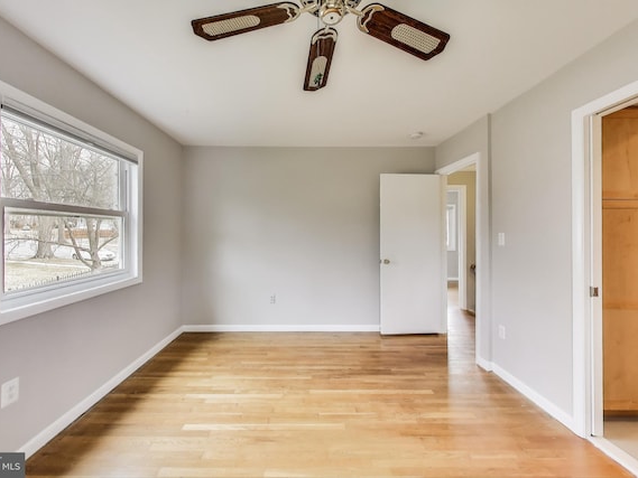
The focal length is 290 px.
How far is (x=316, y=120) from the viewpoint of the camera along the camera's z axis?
2.75 metres

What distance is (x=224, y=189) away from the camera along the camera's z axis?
140 inches

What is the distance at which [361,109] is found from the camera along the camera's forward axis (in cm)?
252

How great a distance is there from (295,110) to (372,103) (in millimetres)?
665

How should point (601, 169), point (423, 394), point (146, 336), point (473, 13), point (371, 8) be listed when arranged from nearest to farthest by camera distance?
point (371, 8)
point (473, 13)
point (601, 169)
point (423, 394)
point (146, 336)

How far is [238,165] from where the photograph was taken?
3555mm

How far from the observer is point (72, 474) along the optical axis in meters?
1.42

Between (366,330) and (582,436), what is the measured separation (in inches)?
82.4

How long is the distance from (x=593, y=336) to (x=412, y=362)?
1409 mm

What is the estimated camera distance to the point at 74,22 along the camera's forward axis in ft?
4.65

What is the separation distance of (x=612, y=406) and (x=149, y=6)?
355 cm

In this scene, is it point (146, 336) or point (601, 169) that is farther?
point (146, 336)

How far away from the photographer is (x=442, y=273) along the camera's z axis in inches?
141

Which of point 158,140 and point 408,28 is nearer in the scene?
point 408,28

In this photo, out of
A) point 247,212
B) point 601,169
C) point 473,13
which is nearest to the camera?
point 473,13

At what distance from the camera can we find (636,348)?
76.1 inches

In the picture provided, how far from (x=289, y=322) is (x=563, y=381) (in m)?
2.58

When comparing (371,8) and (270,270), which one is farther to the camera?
(270,270)

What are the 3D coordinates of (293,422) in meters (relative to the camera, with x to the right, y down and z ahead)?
(-0.18, 1.21, 1.87)

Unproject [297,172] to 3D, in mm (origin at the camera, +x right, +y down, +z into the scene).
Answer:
(-280, -834, 3597)

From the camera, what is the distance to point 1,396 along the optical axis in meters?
1.36

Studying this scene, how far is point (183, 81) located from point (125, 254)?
1.61 m

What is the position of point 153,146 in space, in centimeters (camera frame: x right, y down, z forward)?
(-170, -95, 283)
